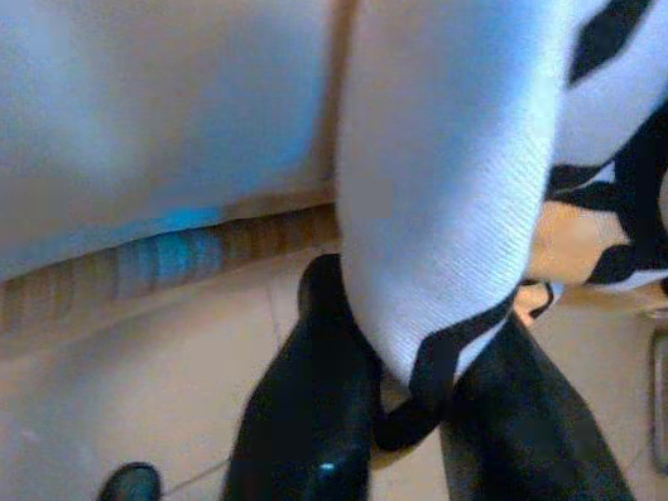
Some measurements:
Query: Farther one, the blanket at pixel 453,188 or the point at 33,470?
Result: Probably the point at 33,470.
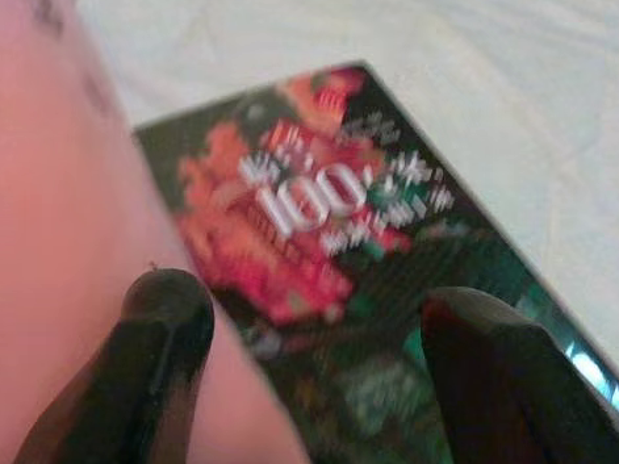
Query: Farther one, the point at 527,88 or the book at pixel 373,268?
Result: Probably the point at 527,88.
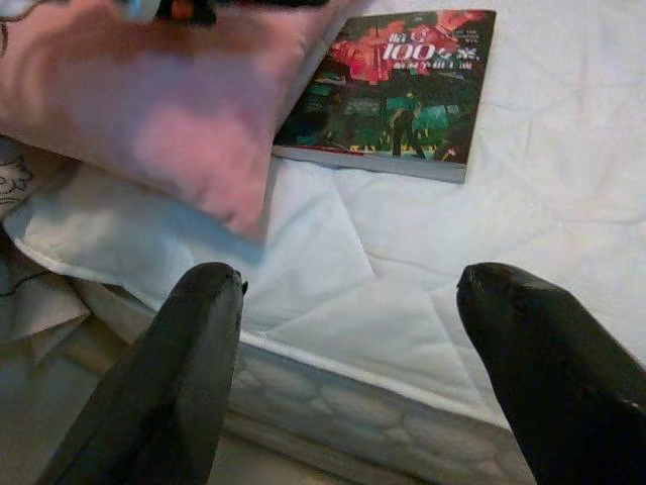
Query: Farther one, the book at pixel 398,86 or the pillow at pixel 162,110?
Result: Probably the book.
